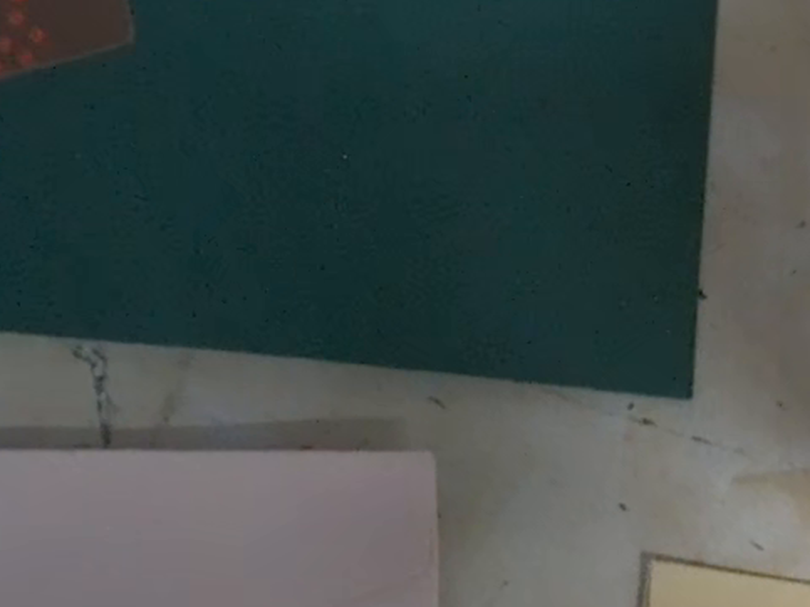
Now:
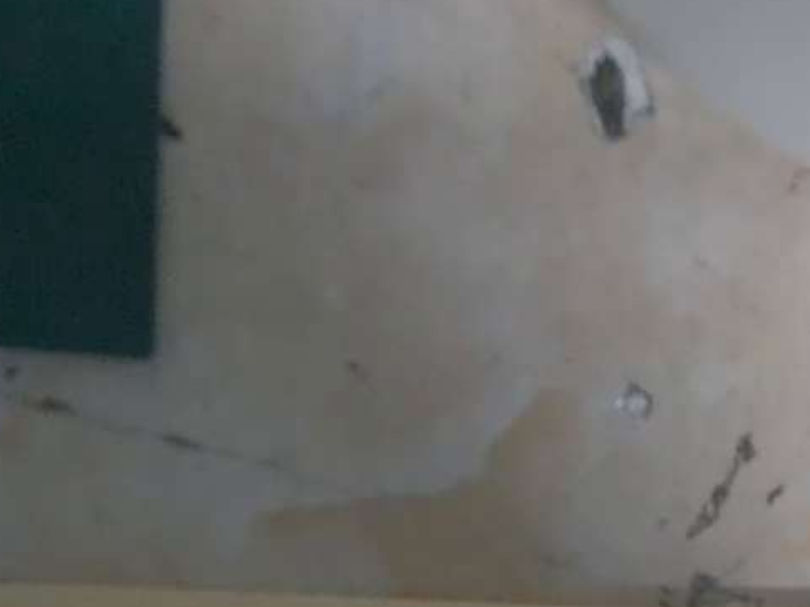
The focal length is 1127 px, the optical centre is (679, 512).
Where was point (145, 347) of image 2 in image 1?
[685, 389]
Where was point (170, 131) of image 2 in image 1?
[697, 290]
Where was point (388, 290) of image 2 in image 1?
[792, 361]
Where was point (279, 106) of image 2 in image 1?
[744, 276]
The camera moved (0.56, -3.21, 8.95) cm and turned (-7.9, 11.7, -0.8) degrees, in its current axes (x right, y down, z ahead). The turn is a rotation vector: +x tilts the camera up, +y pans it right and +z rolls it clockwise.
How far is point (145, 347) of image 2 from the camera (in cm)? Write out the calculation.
Same point in image 1: (685, 389)
Lens distortion: small, but non-square pixels can throw off triangulation
Estimated depth ≈ 8.7 cm
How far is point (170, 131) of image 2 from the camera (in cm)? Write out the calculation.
Same point in image 1: (697, 290)
Lens distortion: small, but non-square pixels can throw off triangulation
Estimated depth ≈ 8.7 cm
